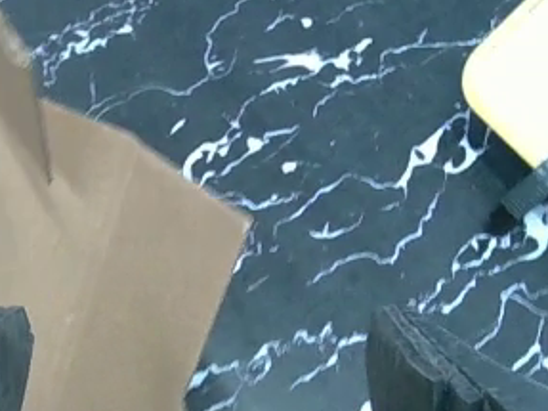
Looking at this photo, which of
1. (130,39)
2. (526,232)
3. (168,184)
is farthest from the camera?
(130,39)

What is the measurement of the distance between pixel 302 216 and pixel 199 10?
13.4cm

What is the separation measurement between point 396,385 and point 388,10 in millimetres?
331

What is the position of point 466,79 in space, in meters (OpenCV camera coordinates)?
(0.092, -0.060, 0.366)

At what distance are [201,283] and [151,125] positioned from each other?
0.593 ft

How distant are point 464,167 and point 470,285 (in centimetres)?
6.3

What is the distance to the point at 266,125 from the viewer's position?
382mm

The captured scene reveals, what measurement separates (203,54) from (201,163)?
66 millimetres

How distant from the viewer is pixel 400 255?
14.01 inches

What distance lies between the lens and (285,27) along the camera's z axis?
0.411 metres

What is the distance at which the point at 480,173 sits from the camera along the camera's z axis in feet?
1.245

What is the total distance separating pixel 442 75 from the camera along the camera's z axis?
15.92 inches

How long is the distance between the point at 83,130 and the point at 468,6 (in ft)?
0.881

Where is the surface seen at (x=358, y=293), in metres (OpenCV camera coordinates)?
(0.038, 0.040, 0.346)

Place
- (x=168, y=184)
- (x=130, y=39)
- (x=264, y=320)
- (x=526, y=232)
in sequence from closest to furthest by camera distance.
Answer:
(x=168, y=184) < (x=264, y=320) < (x=526, y=232) < (x=130, y=39)

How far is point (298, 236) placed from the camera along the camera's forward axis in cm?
35.6

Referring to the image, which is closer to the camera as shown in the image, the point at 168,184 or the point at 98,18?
the point at 168,184

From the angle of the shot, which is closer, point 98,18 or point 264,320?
point 264,320

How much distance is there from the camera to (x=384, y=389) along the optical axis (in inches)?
5.24

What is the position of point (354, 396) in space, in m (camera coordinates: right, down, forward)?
(0.034, 0.083, 0.324)

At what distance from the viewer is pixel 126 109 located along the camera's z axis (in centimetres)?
38.0

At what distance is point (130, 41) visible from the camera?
0.399 meters
